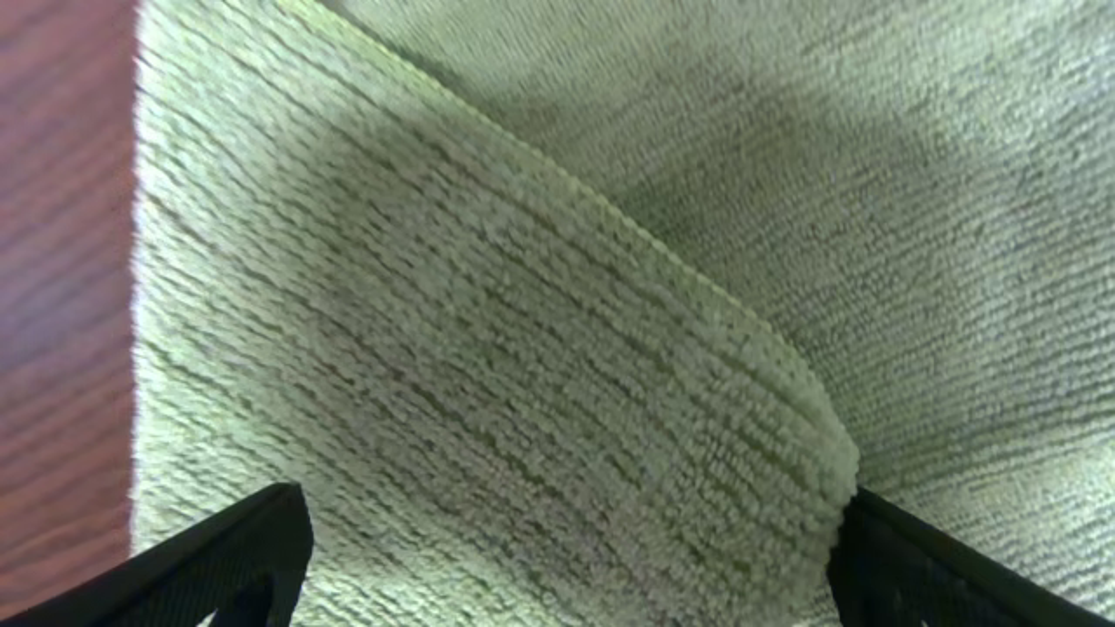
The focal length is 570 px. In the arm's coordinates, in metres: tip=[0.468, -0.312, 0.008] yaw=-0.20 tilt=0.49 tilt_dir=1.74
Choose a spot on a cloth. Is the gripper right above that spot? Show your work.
Cloth: pixel (436, 347)
Spot straight below the gripper: (563, 501)
Gap right in the picture: about -0.025 m
Gap up in the picture: about 0.027 m
Picture right, in the arm's axes = (cos(yaw), sin(yaw)) = (cos(-0.20), sin(-0.20)) = (0.980, -0.199)
Picture up, in the arm's axes = (-sin(yaw), cos(yaw)) = (0.199, 0.980)
Move = gap right * picture right + gap up * picture up = -0.025 * (0.980, -0.199) + 0.027 * (0.199, 0.980) = (-0.019, 0.031) m
Goal = tip + move = (0.468, -0.312) + (-0.019, 0.031) = (0.449, -0.281) m
Distance to move = sqrt((-0.019)^2 + 0.031^2) = 0.036 m
Lined up (within 0.02 m)? 0.036 >= 0.02, so no
